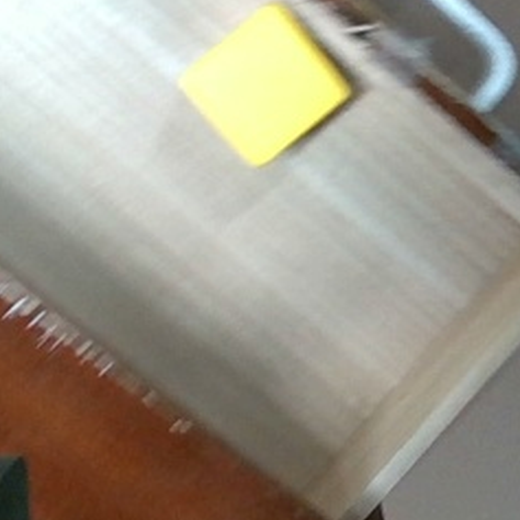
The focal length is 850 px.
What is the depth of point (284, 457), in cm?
42.1
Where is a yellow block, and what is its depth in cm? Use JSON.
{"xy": [266, 84], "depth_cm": 37.0}
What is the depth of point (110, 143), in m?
0.388
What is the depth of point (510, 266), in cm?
41.4
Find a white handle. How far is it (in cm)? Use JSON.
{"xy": [494, 82], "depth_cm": 42.6}
